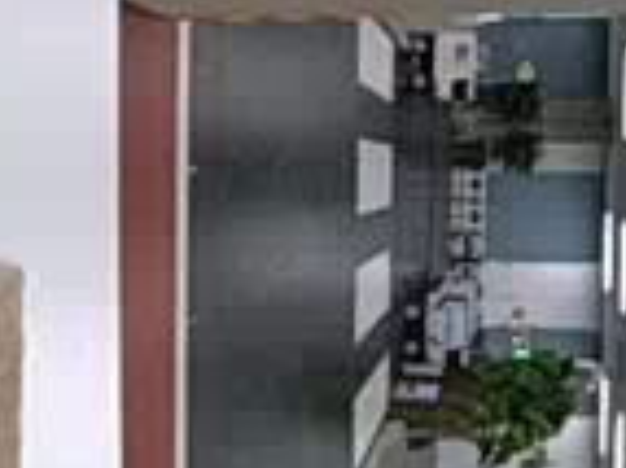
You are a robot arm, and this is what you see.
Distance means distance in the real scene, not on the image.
Operator: How much is the distance from pixel (98, 172) to pixel (151, 194)?
Robot: That's roughly 2.35 meters.
Operator: Determine the distance from pixel (190, 395) to pixel (593, 181).
Robot: 6.49 meters
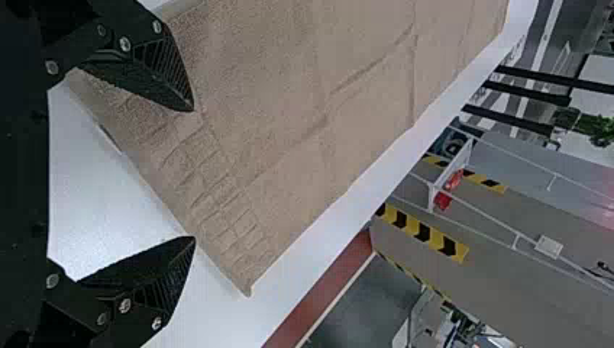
Operator: How much is the distance from the towel at pixel (312, 109) to pixel (268, 222)?
Robot: That's roughly 0.15 meters.
Operator: Determine the distance from pixel (414, 144) to pixel (367, 54).
Robot: 0.30 meters
